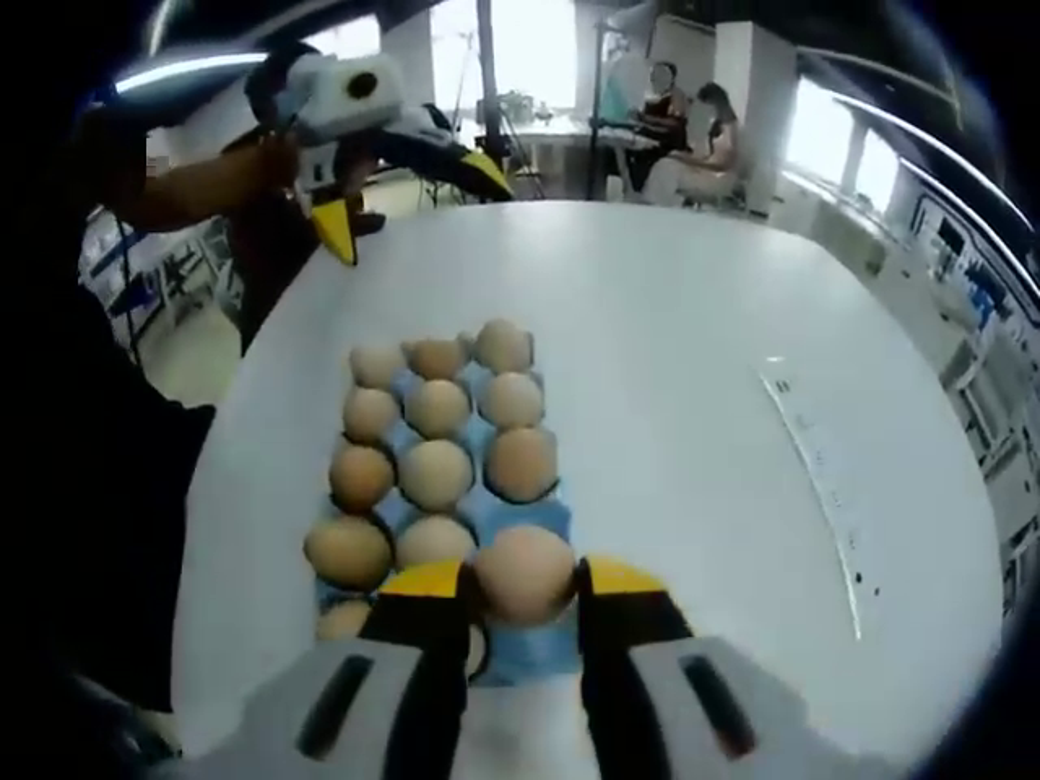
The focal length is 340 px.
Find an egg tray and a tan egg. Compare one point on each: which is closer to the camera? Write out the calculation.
Egg tray: at (522, 654), depth ≈ 13.0 cm
Tan egg: at (434, 467), depth ≈ 17.0 cm
Compare the depths: 13.0 < 17.0
Answer: egg tray
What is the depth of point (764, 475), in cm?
21.6
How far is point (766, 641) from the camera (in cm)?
13.7
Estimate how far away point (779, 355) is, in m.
0.30
